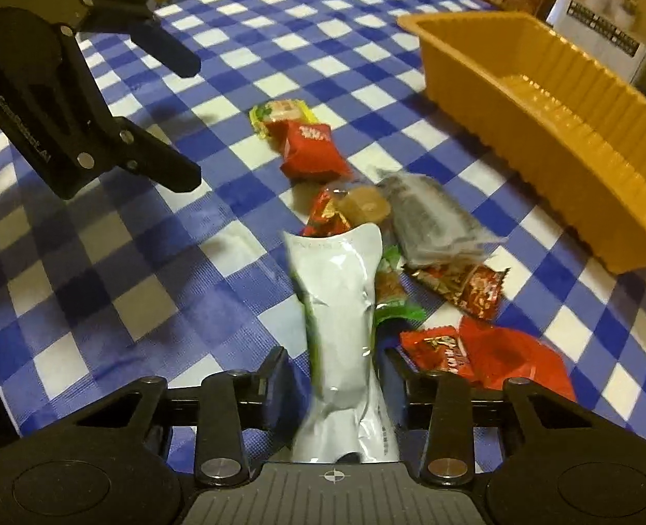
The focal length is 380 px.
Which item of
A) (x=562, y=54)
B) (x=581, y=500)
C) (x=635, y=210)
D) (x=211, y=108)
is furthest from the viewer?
(x=562, y=54)

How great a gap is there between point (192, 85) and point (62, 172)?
189 millimetres

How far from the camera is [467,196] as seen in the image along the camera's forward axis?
0.241 m

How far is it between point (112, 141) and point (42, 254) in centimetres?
11.1

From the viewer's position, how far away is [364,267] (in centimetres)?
16.0

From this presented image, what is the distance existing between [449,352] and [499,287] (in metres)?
0.051

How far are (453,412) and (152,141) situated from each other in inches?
6.02

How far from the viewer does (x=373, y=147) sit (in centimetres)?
25.7

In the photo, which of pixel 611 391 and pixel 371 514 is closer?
pixel 371 514

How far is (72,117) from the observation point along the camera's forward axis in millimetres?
119

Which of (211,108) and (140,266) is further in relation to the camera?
(211,108)

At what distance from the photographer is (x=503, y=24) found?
0.998ft

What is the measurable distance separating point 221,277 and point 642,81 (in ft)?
2.222

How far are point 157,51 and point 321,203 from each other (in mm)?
148

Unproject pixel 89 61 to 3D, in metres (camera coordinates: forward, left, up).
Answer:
(0.294, 0.232, 0.197)

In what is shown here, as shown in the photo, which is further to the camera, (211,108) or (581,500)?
(211,108)

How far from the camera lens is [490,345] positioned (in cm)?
16.2

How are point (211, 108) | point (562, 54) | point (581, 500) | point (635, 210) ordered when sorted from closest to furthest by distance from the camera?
point (581, 500) < point (635, 210) < point (211, 108) < point (562, 54)

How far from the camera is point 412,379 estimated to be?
9.5cm

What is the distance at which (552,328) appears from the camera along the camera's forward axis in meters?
0.192

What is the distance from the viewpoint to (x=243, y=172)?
0.763 feet

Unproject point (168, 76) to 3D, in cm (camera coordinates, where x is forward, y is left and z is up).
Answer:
(28.1, 13.1, 15.6)

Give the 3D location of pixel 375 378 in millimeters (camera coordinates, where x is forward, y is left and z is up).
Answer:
(137, -19, -42)
